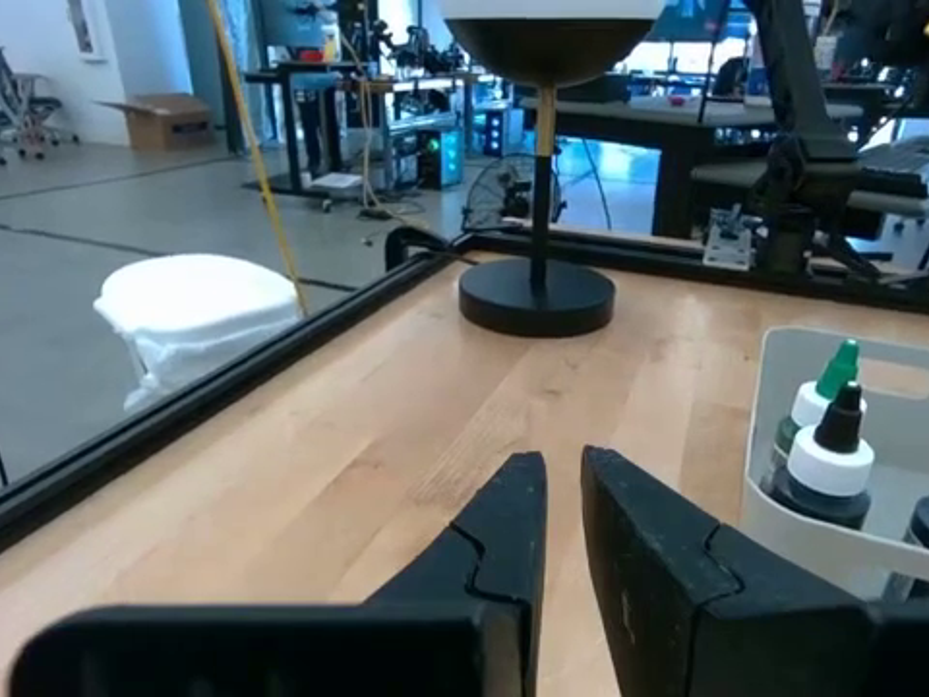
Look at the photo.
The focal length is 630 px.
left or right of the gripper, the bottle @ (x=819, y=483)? right
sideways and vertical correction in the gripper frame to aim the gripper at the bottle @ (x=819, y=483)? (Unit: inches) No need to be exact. right by 4, then down by 3
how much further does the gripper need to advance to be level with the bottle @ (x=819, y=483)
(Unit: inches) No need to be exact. 4
